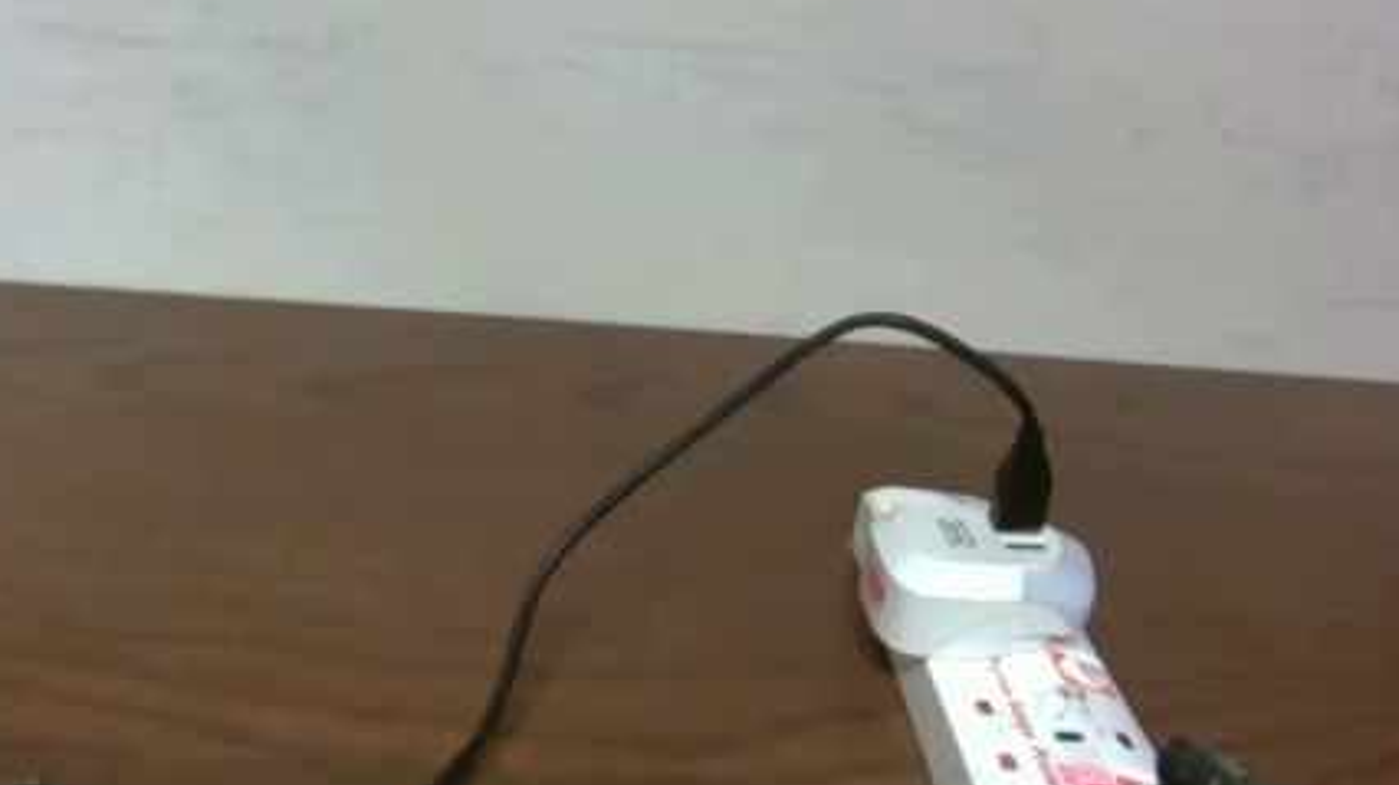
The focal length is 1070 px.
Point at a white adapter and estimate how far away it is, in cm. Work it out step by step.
Pixel: (973, 596)
Edges: (935, 777), (1128, 713)
Span in pixels = √((1128 − 935)² + (777 − 713)²) = 203 px
True span ≈ 6.0 cm
Depth = focal length × true span ÷ span in pixels = 1070 × 6.0 ÷ 203 = 31.6 cm
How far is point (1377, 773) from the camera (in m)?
0.339
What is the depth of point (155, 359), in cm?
54.2
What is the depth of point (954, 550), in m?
0.335
